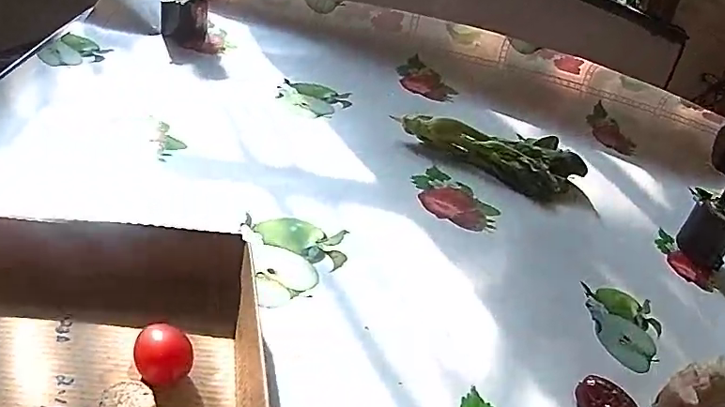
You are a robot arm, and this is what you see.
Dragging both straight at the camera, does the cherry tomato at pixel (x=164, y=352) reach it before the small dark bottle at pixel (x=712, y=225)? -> yes
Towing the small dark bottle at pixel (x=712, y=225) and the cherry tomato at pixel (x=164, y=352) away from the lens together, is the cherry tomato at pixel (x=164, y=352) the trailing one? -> yes
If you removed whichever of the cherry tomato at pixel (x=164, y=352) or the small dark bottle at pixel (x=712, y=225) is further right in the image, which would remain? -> the cherry tomato
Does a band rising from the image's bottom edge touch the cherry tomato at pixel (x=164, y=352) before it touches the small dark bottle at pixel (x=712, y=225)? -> yes
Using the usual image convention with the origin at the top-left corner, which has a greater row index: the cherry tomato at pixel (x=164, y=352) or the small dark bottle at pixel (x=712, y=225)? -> the cherry tomato
